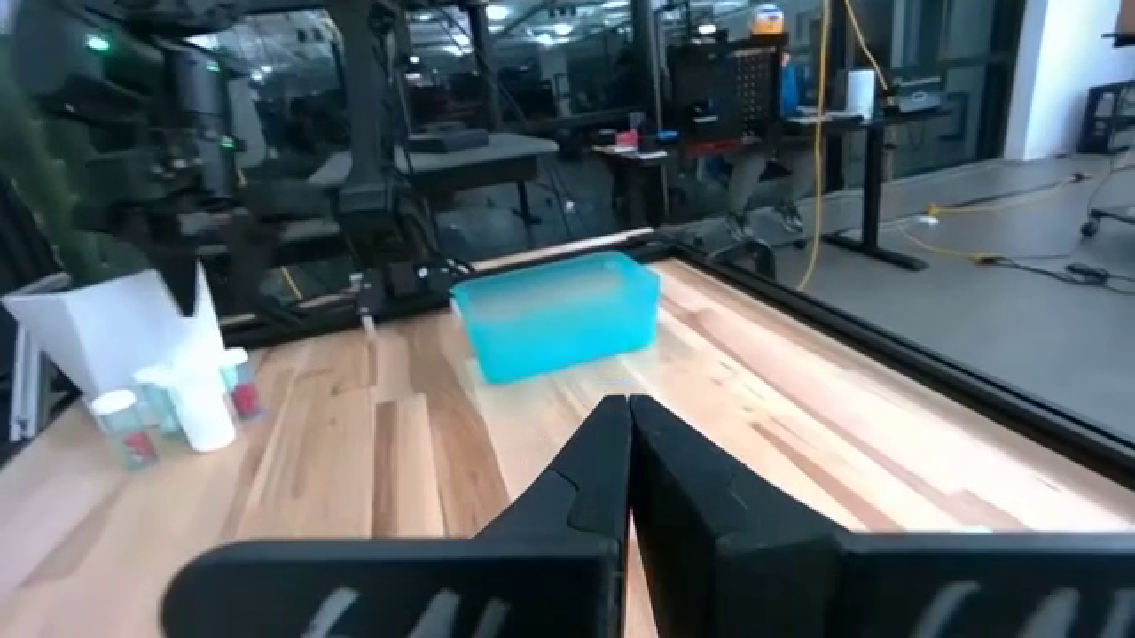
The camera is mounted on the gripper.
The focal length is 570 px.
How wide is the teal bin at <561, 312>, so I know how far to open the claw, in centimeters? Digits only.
17.4
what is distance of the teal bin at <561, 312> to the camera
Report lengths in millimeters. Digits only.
505
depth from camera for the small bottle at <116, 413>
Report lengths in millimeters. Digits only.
429
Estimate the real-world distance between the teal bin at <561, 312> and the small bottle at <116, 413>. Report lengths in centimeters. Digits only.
35.3
